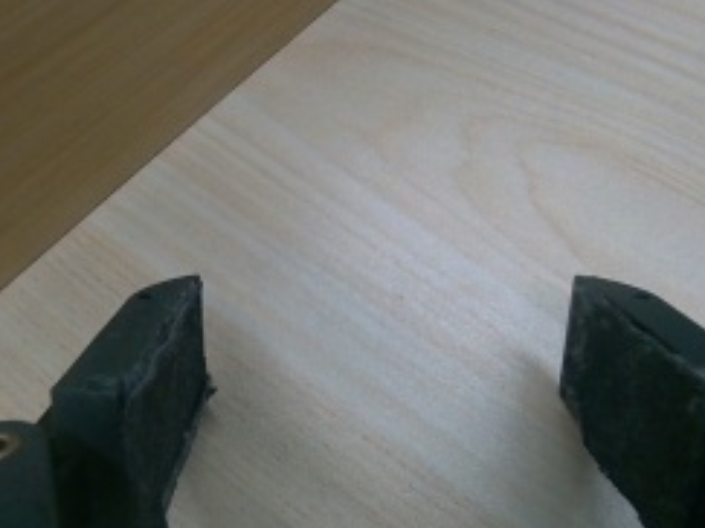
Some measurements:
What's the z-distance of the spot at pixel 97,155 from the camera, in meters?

0.119m

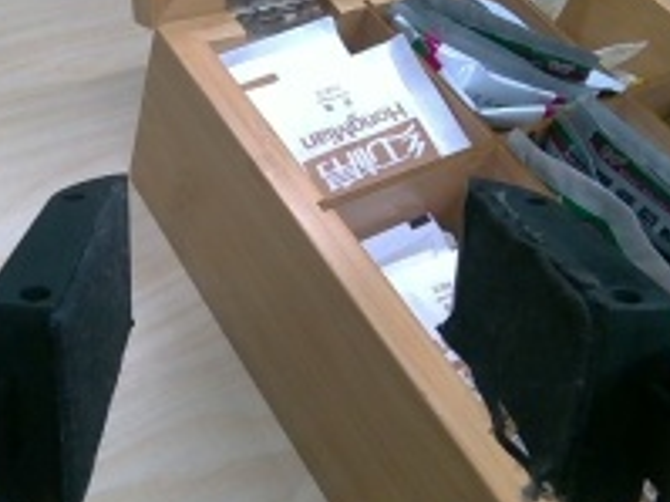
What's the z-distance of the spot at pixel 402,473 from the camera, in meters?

0.190m

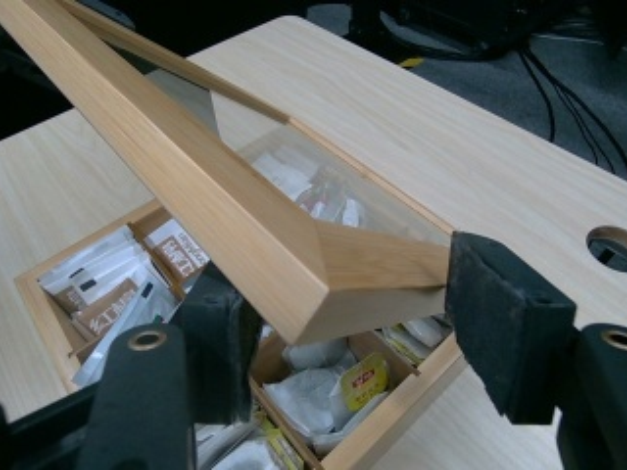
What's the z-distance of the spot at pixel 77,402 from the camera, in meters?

0.062m

